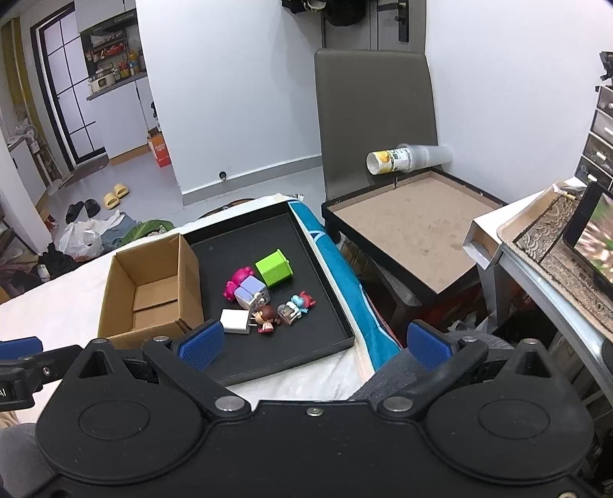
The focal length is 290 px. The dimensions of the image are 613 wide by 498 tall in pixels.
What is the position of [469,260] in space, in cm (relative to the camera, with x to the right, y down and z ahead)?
(31.6, 1.4, 52.7)

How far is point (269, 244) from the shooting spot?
1.905 ft

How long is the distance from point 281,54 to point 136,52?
1.938 metres

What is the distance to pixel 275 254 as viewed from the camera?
1.621 feet

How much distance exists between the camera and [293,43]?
1.197 metres

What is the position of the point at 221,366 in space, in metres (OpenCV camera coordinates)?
(-0.145, 0.173, 0.401)

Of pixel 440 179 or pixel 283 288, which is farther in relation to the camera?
pixel 440 179

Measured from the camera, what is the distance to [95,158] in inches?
94.26

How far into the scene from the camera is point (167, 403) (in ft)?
0.168

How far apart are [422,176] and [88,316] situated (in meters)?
0.960

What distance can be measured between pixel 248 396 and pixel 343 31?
1.439 m

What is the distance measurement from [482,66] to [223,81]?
1.199 m

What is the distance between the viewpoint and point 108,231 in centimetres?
141.2

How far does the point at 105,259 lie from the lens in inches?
23.18

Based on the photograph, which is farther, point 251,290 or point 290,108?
point 290,108

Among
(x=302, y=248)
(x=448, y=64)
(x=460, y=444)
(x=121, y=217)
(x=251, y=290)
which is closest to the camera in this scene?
(x=460, y=444)

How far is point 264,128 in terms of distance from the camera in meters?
1.481

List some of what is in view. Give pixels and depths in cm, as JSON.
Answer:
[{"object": "blue figurine", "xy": [301, 303], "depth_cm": 45.1}, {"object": "shallow framed board", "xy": [414, 226], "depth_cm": 62.9}, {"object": "blue cloth", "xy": [345, 276], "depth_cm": 50.3}, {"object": "brown-haired figurine", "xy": [268, 317], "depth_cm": 43.0}, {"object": "chair", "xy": [376, 100], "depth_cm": 70.8}, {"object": "lilac block", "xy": [251, 293], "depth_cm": 44.7}]
